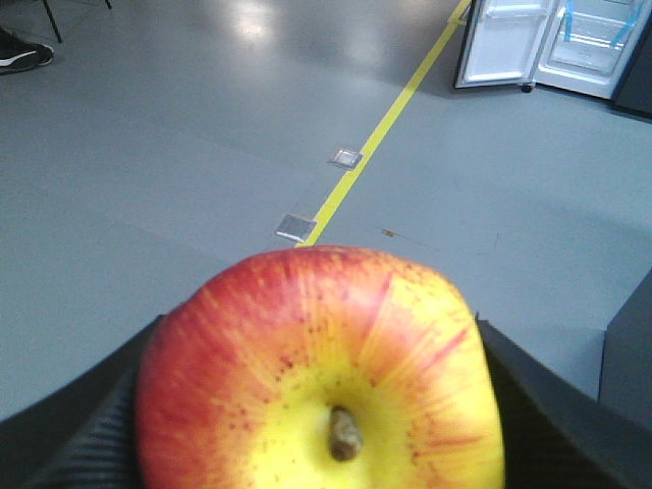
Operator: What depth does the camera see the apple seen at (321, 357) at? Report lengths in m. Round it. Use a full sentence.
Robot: In this image, the depth of the apple seen at (321, 357) is roughly 0.1 m.
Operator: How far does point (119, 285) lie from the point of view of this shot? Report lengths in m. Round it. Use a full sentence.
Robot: Seen from the camera, point (119, 285) lies at a depth of 1.6 m.
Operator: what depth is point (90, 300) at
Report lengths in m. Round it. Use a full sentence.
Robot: The distance from the camera to point (90, 300) comes out to 1.6 m.
